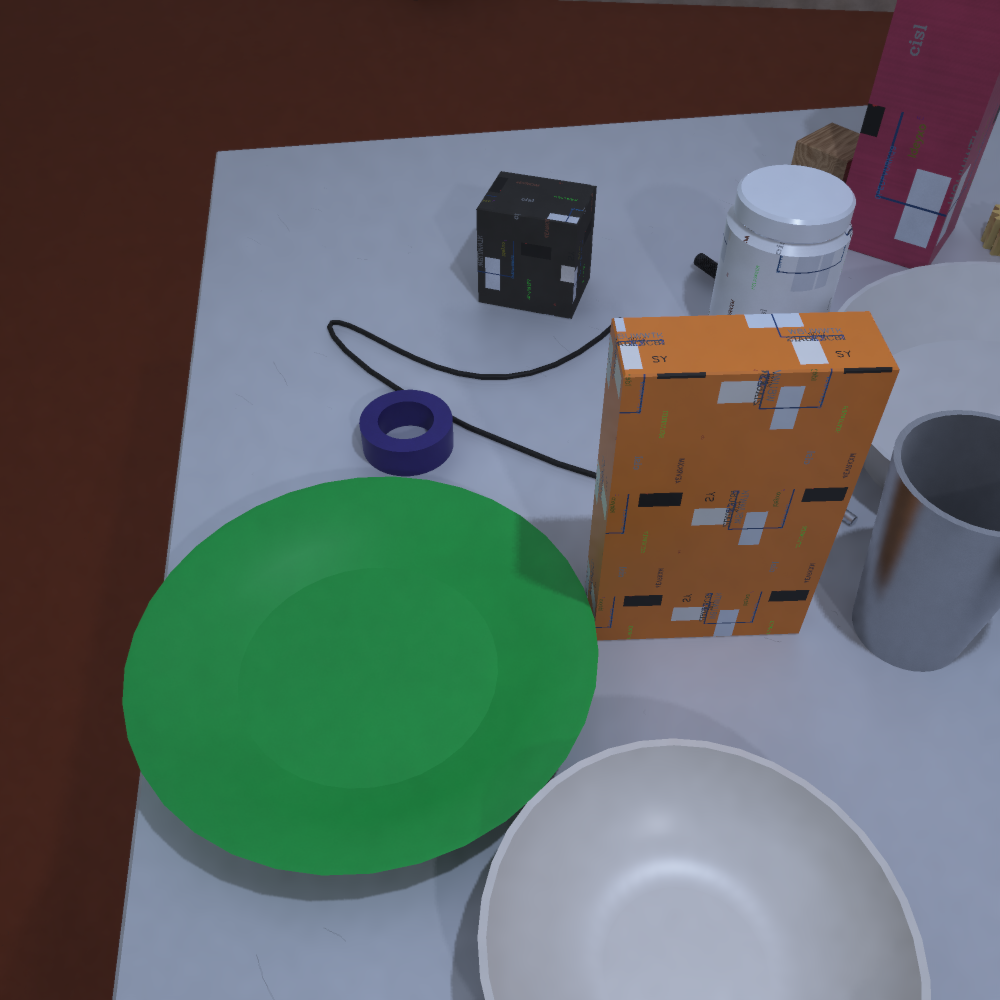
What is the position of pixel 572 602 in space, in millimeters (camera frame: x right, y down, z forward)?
(34, 48, 449)

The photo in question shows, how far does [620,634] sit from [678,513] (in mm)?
87

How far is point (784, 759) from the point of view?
0.418m

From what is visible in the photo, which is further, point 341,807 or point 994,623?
point 994,623

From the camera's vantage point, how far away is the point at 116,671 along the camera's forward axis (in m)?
1.264

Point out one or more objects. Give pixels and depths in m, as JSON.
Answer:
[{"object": "cup", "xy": [932, 551], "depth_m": 0.385}, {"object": "plate", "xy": [360, 675], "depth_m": 0.443}]

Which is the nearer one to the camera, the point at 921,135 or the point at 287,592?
the point at 287,592

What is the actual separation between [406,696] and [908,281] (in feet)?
1.338

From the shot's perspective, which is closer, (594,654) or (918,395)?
(594,654)

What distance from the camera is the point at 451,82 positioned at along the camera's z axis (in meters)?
2.511

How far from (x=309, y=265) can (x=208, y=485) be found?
221 mm

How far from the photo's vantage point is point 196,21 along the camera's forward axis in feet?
9.202

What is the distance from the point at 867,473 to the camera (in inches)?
21.19

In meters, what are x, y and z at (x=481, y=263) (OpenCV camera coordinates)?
(-0.012, -0.156, 0.629)

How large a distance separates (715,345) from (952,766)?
21.8cm

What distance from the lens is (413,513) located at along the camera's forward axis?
496mm

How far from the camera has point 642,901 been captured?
1.221 feet

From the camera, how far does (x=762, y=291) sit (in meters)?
0.552
